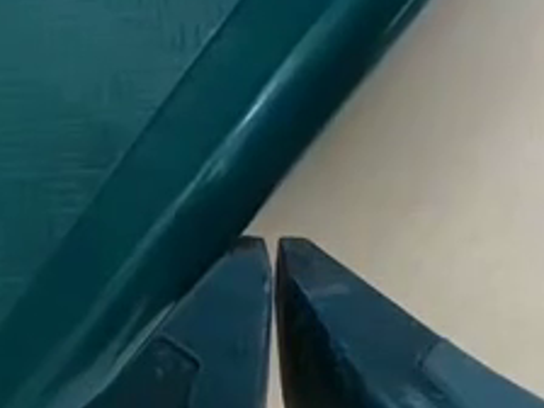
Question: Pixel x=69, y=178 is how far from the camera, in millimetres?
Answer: About 148 millimeters

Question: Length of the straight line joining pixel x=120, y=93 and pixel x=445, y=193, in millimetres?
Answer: About 65 millimeters

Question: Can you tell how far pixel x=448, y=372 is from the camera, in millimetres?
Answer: About 70 millimeters

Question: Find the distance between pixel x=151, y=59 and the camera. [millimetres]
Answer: About 143 millimeters

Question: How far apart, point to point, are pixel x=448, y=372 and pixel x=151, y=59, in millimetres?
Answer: About 91 millimeters

